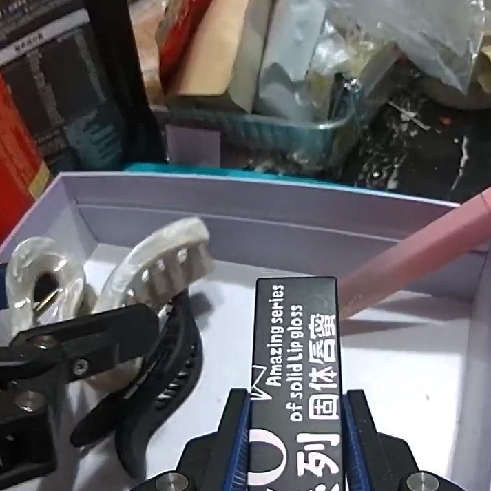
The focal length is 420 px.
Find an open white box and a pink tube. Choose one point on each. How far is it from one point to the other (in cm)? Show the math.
Open white box: pixel (113, 189), depth ~ 19.9 cm
Pink tube: pixel (465, 226), depth ~ 14.0 cm
Offset in the image plane ~ 15.6 cm
Depth offset = 19.9 - 14.0 = 5.9 cm
Total distance = sqrt(offset in the image plane**2 + depth offset**2) = sqrt(15.6**2 + 5.9**2) = 16.7 cm
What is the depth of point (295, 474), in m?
0.099
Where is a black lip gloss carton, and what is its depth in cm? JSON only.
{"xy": [299, 440], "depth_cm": 10.4}
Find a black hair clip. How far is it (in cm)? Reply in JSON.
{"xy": [162, 364], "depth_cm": 16.3}
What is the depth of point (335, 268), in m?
0.196
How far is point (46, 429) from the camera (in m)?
0.076
